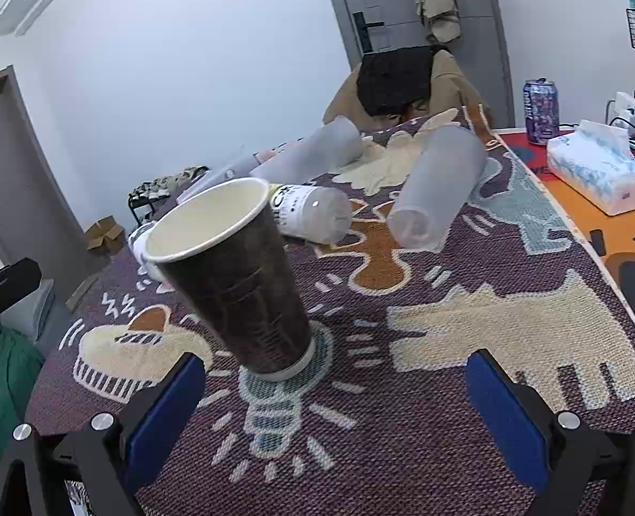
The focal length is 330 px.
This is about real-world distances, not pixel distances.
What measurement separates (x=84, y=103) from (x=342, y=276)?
2603 millimetres

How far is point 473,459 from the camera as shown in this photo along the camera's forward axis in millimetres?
150

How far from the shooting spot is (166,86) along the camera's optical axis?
5.697 ft

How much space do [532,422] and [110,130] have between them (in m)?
2.645

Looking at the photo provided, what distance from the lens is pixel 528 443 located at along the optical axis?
6.1cm

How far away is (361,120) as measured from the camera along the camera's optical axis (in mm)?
1089

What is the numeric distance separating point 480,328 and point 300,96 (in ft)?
5.923

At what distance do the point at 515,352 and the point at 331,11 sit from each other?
1.834 meters

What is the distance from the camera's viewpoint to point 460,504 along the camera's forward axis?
13.1 cm

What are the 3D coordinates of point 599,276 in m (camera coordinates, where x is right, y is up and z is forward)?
(0.239, -0.016, 0.204)

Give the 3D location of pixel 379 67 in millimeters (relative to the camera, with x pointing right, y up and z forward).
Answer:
(205, 649, 973)

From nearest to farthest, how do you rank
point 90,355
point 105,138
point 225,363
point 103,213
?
point 225,363 → point 90,355 → point 105,138 → point 103,213

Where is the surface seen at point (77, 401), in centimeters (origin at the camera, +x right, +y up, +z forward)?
(-27.4, -16.0, 27.3)

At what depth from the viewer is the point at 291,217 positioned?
14.25 inches

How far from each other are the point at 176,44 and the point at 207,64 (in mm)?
266

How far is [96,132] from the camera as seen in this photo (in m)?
1.954

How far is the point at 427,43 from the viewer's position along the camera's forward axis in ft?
4.643

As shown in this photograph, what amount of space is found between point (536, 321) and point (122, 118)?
8.221 feet

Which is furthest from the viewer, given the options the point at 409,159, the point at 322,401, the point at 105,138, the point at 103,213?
the point at 103,213

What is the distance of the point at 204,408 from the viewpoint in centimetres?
23.7

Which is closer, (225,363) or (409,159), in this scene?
(225,363)

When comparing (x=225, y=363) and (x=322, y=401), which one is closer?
(x=322, y=401)

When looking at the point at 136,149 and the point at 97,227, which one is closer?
the point at 136,149
